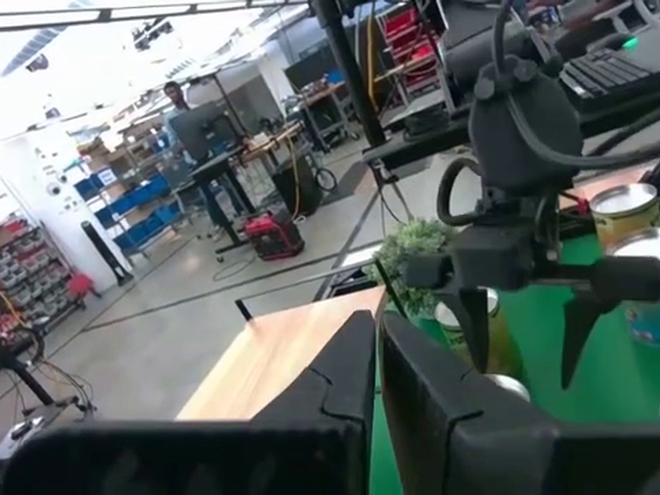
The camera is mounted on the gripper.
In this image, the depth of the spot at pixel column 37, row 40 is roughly 15.3 feet.
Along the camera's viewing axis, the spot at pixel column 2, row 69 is 15.1 feet out.
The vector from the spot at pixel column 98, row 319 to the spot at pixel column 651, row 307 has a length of 18.2 feet.
